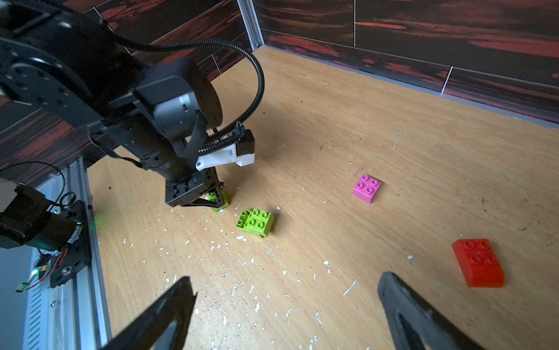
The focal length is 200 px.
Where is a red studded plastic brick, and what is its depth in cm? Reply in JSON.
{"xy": [482, 270], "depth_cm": 22.3}
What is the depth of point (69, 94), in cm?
16.9
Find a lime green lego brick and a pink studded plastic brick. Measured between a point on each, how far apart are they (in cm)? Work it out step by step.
Lime green lego brick: at (261, 219), depth ≈ 31.1 cm
Pink studded plastic brick: at (365, 188), depth ≈ 31.2 cm
Gap in the image plane ≈ 17.2 cm
Depth gap = 31.2 - 31.1 = 0.1 cm
Straight-line distance = √(gap in the image plane² + depth gap²) = √(17.2² + 0.1²) = 17.2 cm
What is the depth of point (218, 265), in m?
0.322
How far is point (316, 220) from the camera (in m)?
0.323
